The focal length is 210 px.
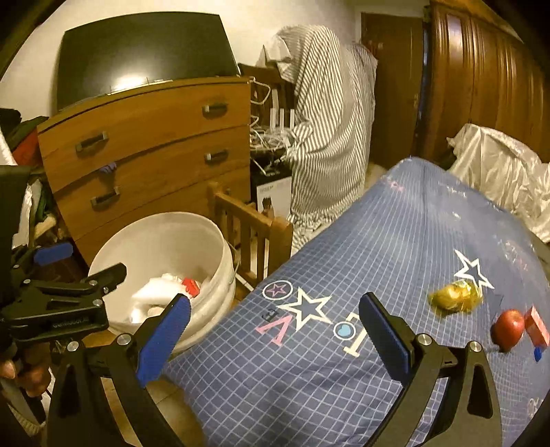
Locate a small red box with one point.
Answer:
(538,325)

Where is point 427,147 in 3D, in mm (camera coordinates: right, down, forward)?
(1403, -804, 1444)

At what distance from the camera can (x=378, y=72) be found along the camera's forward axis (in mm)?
1625

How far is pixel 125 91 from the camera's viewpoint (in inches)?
14.75

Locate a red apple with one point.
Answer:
(509, 327)

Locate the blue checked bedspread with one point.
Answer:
[309, 378]

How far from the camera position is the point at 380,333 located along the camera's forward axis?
83mm

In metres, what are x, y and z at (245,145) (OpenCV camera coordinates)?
(-0.119, -0.374, 0.820)

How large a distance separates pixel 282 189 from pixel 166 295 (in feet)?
2.741

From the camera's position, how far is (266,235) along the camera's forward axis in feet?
1.274

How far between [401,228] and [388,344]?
0.419 metres

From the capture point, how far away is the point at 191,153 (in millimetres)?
661

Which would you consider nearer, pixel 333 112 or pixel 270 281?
pixel 270 281

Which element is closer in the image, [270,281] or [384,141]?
[270,281]

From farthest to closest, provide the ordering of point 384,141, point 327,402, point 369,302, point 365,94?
point 384,141, point 365,94, point 327,402, point 369,302

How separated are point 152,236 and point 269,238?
232 millimetres

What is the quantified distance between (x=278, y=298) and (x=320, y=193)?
1.049 metres

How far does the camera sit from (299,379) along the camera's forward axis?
17.7cm

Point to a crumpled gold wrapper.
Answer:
[455,297]

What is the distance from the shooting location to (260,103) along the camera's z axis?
1000mm

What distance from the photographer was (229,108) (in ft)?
2.205
